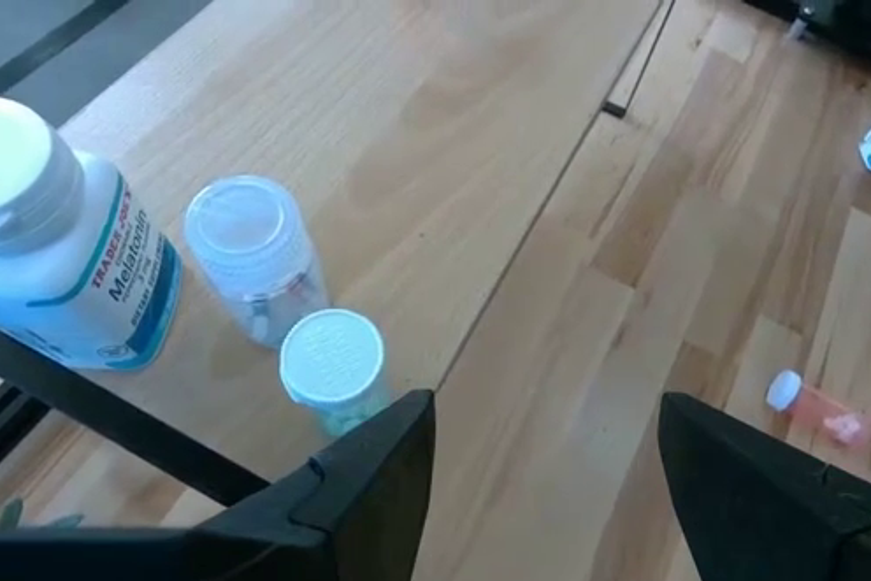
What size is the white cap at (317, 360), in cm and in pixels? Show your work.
True size ~ 2.6 cm
Edges: (280, 360), (383, 360)
Size in the image = 383 - 280 = 103 px
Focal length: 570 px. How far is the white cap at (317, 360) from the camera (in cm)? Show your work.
Distance = focal length * true size / size in the image = 570 * 2.6 / 103 = 14.4 cm
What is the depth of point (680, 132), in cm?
48.3
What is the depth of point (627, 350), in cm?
38.9
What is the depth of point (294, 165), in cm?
24.3
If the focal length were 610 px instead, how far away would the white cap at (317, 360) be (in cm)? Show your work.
Distance = focal length * true size / size in the image = 610 * 2.6 / 103 = 15.4 cm
